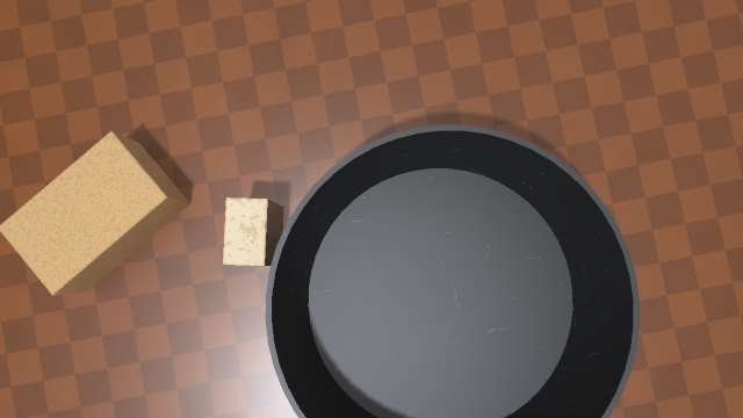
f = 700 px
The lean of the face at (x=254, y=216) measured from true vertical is 90°.
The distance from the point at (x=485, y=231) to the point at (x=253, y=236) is 0.15 metres.
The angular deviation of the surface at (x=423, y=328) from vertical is 90°.
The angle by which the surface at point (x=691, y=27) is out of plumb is 90°.
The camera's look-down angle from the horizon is 86°.
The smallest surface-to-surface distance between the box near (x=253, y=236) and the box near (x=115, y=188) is 0.04 metres.
